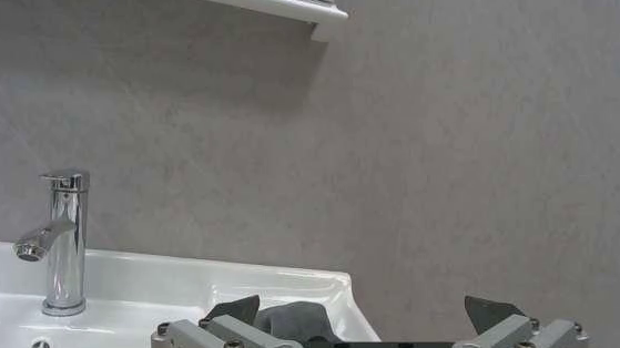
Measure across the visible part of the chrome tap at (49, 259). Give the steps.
True size ≈ 19.0 cm
Edge pixels: (47, 314), (53, 172)
Size in the image = √((53 - 47)² + (314 - 172)²) = 142 px
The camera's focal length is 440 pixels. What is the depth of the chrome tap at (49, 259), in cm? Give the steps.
Depth = focal length · true size / size in the image = 440 · 19.0 / 142 = 58.9 cm
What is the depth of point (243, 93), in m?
0.66
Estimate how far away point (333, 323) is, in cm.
64.6
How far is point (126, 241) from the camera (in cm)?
65.2
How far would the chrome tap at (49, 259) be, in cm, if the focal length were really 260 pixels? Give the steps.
Depth = focal length · true size / size in the image = 260 · 19.0 / 142 = 34.8 cm
